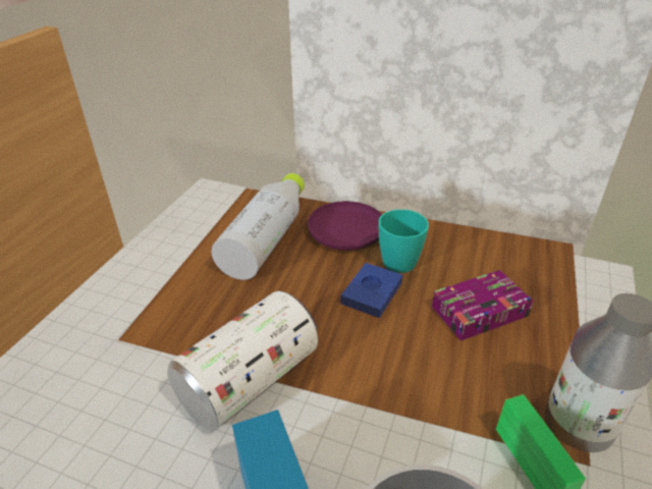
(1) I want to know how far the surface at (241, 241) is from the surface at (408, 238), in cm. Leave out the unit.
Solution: 17.7
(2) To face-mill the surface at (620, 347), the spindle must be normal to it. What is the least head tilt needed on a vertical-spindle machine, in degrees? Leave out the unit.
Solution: 60
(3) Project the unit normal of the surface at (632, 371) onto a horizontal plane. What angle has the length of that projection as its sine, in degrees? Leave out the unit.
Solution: 60
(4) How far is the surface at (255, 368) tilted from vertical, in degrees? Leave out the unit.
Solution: 31
